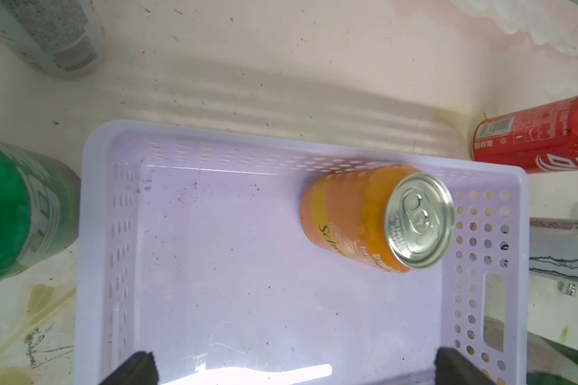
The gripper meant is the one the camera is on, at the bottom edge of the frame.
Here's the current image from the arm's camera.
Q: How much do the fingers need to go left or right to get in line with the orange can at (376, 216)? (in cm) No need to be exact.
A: 5 cm to the right.
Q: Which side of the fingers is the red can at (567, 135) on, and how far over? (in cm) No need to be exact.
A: 25 cm to the right.
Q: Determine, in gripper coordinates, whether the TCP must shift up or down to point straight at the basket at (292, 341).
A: Down.
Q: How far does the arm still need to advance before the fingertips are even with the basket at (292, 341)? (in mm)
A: 122 mm.
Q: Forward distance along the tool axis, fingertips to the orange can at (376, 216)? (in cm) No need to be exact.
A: 8 cm.
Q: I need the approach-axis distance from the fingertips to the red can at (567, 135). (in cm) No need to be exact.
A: 20 cm.
